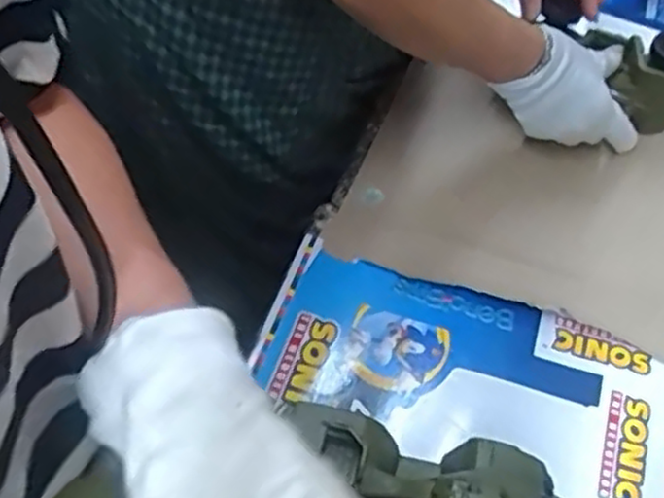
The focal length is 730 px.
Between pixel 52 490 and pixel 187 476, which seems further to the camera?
pixel 52 490

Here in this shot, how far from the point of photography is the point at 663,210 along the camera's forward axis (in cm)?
62.4

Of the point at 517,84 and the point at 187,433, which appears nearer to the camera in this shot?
the point at 187,433

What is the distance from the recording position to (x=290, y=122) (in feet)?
2.028

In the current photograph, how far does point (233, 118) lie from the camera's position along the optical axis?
58.8 cm

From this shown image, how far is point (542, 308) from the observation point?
1.842ft

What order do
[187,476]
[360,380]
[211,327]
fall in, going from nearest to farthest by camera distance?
[187,476], [211,327], [360,380]

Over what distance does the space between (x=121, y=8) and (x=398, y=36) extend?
20.3cm

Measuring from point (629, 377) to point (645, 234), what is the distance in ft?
0.465

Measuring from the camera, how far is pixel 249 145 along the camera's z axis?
61.6 cm

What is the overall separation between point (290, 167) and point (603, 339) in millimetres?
309

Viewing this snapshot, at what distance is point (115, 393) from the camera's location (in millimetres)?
291

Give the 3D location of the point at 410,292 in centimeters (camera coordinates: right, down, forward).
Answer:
(6.4, 3.4, 58.1)

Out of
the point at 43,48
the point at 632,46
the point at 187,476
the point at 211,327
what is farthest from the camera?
the point at 632,46

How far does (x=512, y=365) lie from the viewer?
551 mm

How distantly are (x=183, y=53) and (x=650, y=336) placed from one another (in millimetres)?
420

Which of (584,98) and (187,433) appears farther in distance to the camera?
(584,98)

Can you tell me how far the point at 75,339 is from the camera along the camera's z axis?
0.958 ft

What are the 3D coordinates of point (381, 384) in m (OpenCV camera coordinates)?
(0.038, 0.100, 0.546)

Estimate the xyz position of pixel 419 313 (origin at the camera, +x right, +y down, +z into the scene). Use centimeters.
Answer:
(7.0, 5.1, 57.3)

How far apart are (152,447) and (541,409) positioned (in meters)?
0.344

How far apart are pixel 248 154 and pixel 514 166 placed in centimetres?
24.4

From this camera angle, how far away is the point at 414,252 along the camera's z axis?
1.958ft
